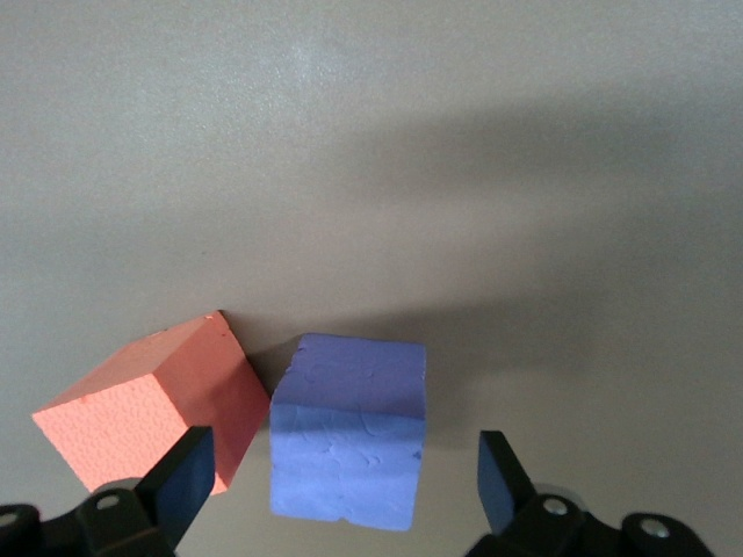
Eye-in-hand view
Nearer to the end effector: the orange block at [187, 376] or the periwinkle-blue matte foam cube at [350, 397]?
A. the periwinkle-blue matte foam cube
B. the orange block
A
